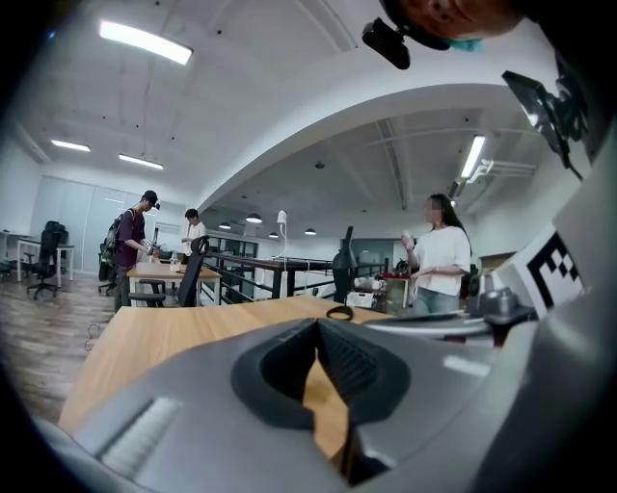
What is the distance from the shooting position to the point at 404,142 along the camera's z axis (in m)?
2.217

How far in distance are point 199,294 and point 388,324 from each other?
2857mm

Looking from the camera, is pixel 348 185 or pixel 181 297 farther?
pixel 348 185

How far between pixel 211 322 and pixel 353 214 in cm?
540.4

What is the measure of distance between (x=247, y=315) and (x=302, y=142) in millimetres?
1444

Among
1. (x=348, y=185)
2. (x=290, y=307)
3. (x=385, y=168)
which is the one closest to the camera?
(x=290, y=307)

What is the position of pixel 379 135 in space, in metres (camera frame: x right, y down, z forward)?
(1.252, -2.037, 2.148)

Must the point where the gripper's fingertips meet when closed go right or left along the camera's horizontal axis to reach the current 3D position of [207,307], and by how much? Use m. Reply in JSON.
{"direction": "left", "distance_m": 0.531}

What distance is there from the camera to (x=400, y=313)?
2649 mm

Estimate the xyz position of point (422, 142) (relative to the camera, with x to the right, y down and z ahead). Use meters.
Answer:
(2.186, -2.041, 2.065)

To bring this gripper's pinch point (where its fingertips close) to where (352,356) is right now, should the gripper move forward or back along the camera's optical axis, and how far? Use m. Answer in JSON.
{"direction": "back", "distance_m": 0.047}

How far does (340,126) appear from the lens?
3.205 ft

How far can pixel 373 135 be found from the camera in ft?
7.133

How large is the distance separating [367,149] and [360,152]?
0.177 meters

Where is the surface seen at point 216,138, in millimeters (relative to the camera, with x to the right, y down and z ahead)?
(-1975, -2252, 2301)

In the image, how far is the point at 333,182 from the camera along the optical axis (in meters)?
3.876

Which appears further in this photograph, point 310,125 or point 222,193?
point 222,193

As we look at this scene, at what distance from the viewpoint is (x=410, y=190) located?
12.524ft

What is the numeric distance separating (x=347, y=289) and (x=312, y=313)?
73.4 centimetres

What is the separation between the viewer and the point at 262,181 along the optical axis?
388.6cm

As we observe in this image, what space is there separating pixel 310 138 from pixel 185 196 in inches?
172.89

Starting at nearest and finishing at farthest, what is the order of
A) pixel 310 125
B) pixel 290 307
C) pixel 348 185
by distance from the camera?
pixel 290 307, pixel 310 125, pixel 348 185

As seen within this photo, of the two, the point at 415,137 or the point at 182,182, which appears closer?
the point at 415,137

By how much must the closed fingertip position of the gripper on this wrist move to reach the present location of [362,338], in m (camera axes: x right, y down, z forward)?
(0.019, -0.003, -0.042)

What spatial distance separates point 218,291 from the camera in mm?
1472

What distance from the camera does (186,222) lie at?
354.3cm

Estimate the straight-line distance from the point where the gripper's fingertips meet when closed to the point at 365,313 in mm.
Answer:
800
